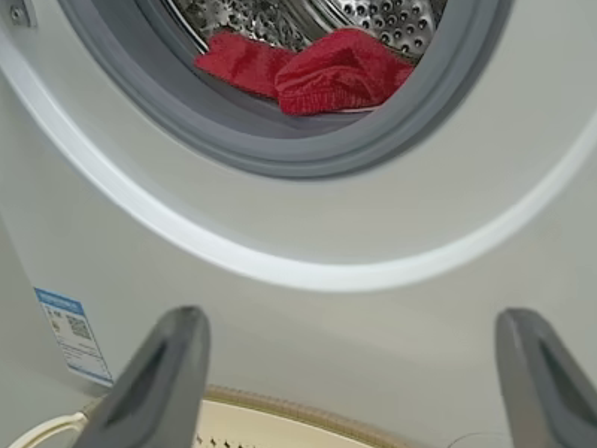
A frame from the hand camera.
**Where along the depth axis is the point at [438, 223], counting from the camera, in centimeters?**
42.5 centimeters, roughly.

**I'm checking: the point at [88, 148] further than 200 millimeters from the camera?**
yes

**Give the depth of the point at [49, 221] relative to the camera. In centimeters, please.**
The point at [49, 221] sits about 59.4 centimeters away.

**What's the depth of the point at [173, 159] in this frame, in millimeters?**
I'd estimate 516 millimeters.

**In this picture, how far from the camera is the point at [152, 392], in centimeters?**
It's about 8.3 centimeters away.

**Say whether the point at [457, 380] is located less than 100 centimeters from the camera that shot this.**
yes

